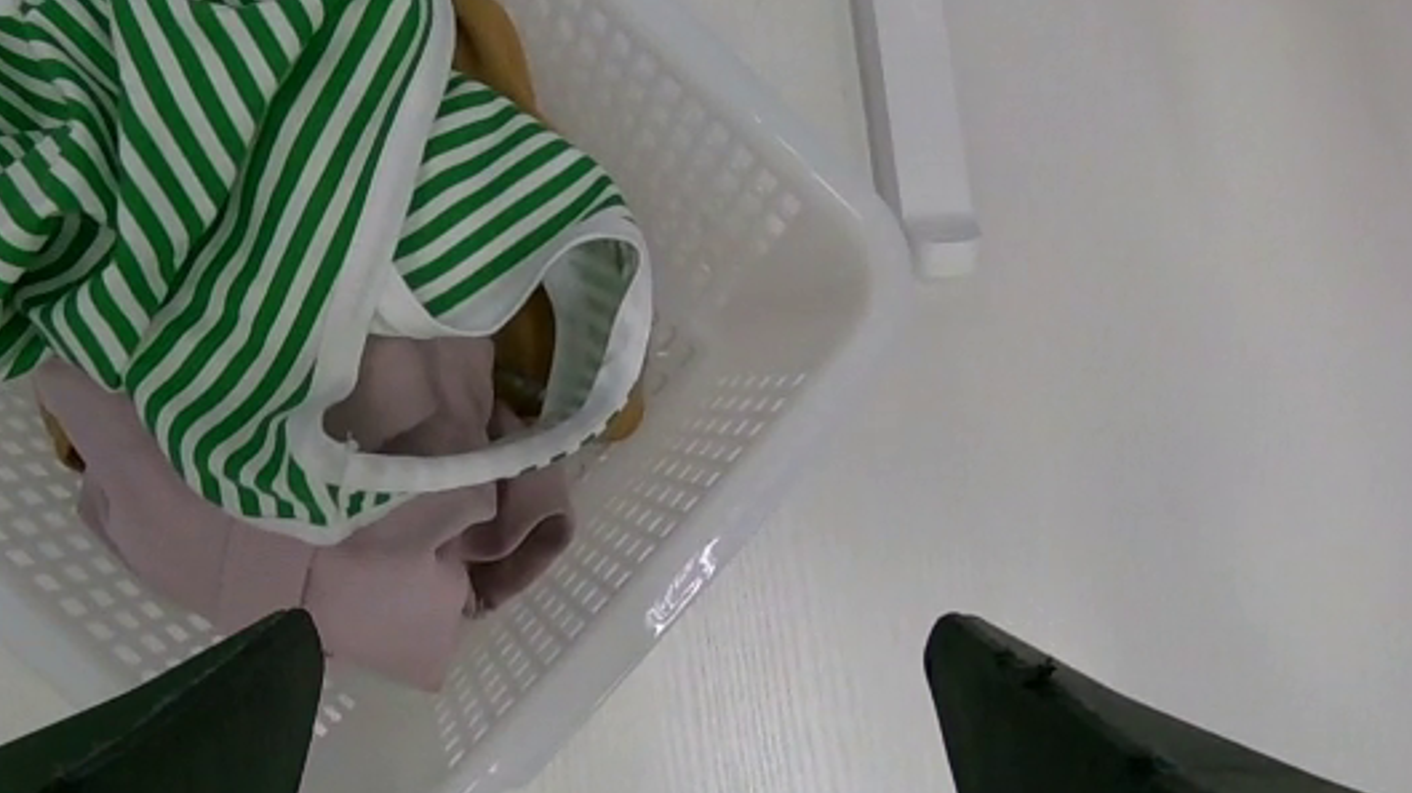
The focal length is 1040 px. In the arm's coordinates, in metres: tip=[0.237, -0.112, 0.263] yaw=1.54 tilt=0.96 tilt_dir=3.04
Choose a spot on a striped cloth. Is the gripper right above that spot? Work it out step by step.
Striped cloth: at (158, 134)
Spot straight below the gripper: (584, 618)
Gap right in the image ≈ -0.110 m
Gap up in the image ≈ 0.118 m
Image right, in the arm's axes = (cos(yaw), sin(yaw)) = (cos(1.54), sin(1.54)) = (0.031, 1.000)
Image up, in the arm's axes = (-sin(yaw), cos(yaw)) = (-1.000, 0.031)
Move = gap right × image right + gap up × image up = -0.110 × (0.031, 1.000) + 0.118 × (-1.000, 0.031) = (-0.121, -0.106) m
New position = tip + move = (0.237, -0.112) + (-0.121, -0.106) = (0.116, -0.218) m
Length of the move = √((-0.121)² + (-0.106)²) = 0.161 m
Lined up (within 0.02 m)? 0.161 ≥ 0.02, so no
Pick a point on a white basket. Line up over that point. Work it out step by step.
White basket: at (783, 268)
Spot straight below the gripper: (584, 618)
Gap right in the image ≈ 0.065 m
Gap up in the image ≈ 0.117 m
Image right, in the arm's axes = (cos(yaw), sin(yaw)) = (cos(1.54), sin(1.54)) = (0.031, 1.000)
Image up, in the arm's axes = (-sin(yaw), cos(yaw)) = (-1.000, 0.031)
Move = gap right × image right + gap up × image up = 0.065 × (0.031, 1.000) + 0.117 × (-1.000, 0.031) = (-0.115, 0.069) m
New position = tip + move = (0.237, -0.112) + (-0.115, 0.069) = (0.122, -0.043) m
Length of the move = √((-0.115)² + 0.069²) = 0.134 m
Lined up already (within 0.02 m)? 0.134 ≥ 0.02, so no
